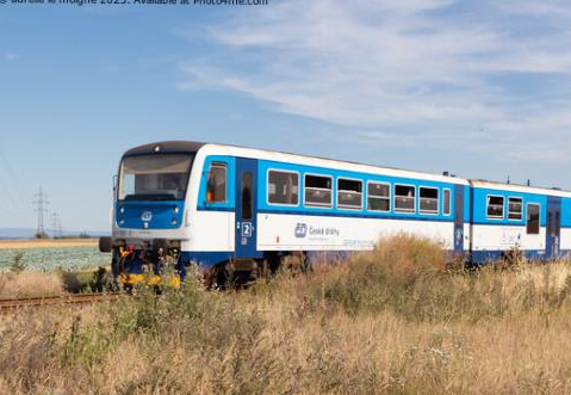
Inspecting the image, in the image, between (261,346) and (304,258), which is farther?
(304,258)

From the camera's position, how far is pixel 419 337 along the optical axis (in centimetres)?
711

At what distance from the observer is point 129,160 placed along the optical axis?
12071 mm

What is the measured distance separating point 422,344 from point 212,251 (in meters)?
5.51

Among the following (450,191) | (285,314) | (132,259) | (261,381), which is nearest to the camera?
(261,381)

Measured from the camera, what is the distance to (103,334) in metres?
6.46

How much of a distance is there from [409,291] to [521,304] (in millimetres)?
1462

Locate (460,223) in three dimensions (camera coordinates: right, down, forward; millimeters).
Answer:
(4290, 644, 17022)

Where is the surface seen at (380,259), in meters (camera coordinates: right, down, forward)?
(1.55, 1.01, 11.31)

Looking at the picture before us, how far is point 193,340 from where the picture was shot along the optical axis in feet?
20.4

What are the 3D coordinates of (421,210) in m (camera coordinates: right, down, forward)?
(3.07, 0.30, 15.70)

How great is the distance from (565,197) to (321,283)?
1227 cm

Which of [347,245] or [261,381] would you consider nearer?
[261,381]

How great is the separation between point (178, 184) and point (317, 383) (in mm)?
6678

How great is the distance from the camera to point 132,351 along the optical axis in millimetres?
6163

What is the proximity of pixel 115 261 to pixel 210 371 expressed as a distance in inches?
255

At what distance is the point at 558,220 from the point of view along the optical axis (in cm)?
1915

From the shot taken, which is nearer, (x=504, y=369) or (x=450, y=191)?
(x=504, y=369)

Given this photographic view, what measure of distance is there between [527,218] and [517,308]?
10748 mm

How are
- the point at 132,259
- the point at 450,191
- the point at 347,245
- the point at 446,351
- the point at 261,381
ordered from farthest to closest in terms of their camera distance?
the point at 450,191 > the point at 347,245 > the point at 132,259 > the point at 446,351 > the point at 261,381

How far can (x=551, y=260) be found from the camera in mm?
11815

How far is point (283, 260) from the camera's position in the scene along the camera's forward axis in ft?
41.3

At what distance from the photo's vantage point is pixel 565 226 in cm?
1939
